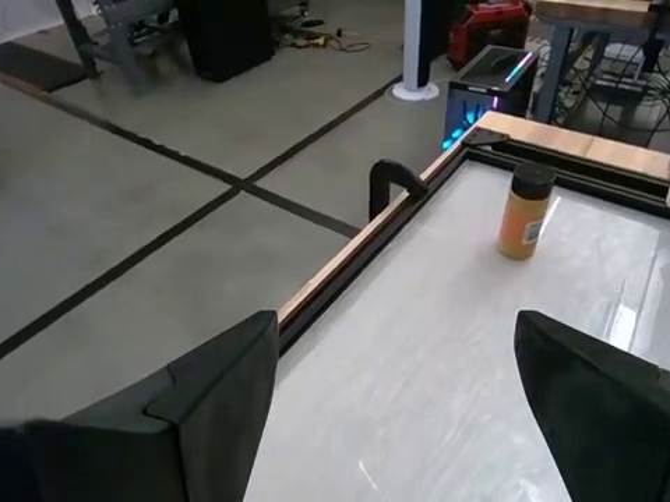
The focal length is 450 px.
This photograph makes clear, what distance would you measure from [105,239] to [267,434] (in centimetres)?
195.6

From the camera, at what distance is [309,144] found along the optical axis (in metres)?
2.607

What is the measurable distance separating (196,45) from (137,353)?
2.538 m

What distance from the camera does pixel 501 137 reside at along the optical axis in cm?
72.7

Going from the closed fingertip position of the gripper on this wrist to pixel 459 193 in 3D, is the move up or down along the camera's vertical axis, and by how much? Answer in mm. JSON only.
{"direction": "up", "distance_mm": 105}

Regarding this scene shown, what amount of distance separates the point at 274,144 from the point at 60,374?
5.285ft

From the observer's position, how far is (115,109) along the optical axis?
10.304ft

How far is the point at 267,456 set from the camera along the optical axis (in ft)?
1.291

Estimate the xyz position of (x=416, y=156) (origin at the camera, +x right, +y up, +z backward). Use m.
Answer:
(0.439, 0.503, -2.402)

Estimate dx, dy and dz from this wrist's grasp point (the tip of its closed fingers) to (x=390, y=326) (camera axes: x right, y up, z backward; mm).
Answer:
(44, -62, -377)

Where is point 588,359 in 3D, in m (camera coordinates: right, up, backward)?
(0.044, -0.019, -0.076)

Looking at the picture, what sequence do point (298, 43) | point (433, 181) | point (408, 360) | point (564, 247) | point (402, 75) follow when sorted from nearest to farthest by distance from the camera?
point (408, 360), point (564, 247), point (433, 181), point (402, 75), point (298, 43)

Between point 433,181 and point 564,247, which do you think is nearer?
point 564,247

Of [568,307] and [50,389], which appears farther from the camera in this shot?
[50,389]

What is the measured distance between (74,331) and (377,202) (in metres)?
1.456

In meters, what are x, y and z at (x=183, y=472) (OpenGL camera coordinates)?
(-0.020, -0.030, -0.062)

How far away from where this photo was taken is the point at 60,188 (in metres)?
2.433

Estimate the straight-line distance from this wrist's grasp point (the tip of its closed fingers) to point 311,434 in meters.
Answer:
0.332

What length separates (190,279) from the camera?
72.37 inches

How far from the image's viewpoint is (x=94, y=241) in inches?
81.88

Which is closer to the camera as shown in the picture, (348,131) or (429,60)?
(348,131)

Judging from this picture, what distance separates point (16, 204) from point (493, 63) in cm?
238.1

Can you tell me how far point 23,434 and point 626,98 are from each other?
2772 mm

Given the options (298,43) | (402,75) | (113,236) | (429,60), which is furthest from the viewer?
(298,43)

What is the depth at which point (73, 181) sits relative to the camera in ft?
8.116

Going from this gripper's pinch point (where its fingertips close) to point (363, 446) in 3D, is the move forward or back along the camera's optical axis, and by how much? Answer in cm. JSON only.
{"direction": "forward", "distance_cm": 28.3}

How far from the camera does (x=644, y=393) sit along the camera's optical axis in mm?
64
